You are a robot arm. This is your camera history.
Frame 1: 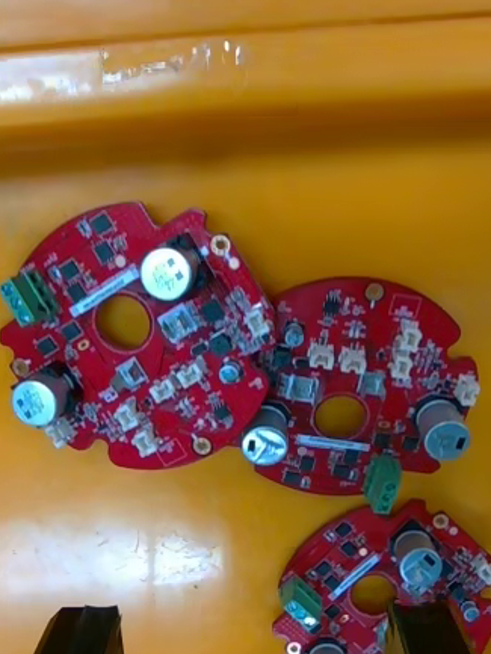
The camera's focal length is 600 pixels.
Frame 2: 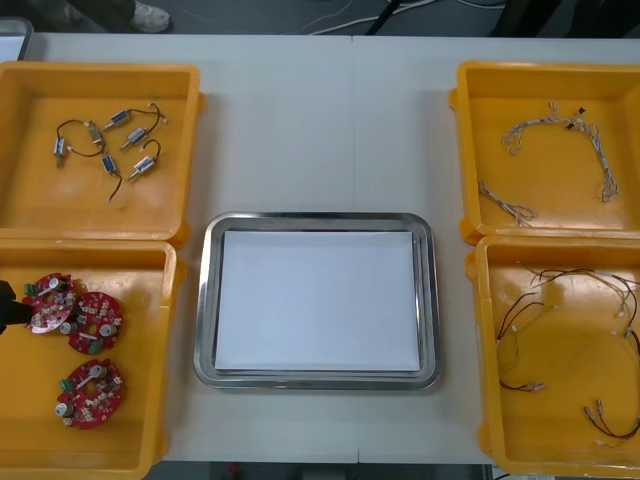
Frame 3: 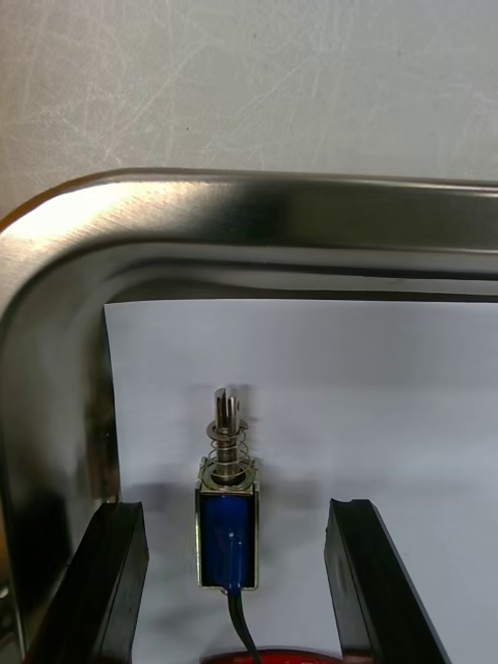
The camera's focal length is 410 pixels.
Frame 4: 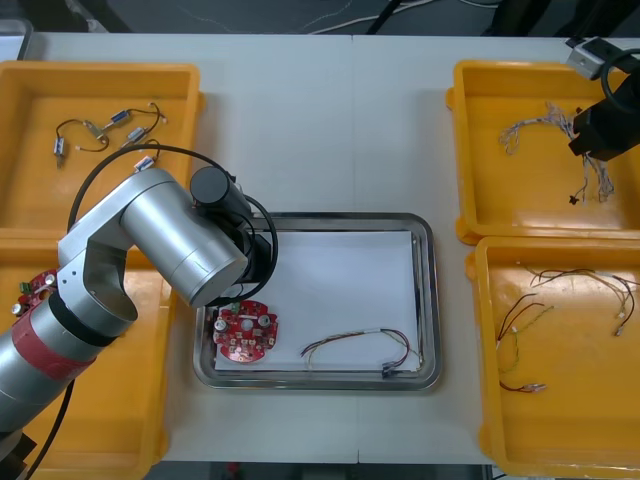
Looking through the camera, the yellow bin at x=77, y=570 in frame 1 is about 24 cm away.
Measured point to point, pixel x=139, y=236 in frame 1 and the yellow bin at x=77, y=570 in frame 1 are 14 cm apart.
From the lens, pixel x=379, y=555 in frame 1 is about 24 cm away.
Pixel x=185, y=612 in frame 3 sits 12 cm from the camera.
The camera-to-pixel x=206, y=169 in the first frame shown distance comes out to 19 cm.
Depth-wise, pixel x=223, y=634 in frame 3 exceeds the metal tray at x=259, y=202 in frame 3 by 6 cm.
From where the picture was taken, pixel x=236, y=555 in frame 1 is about 24 cm away.
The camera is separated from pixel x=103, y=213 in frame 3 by 6 cm.
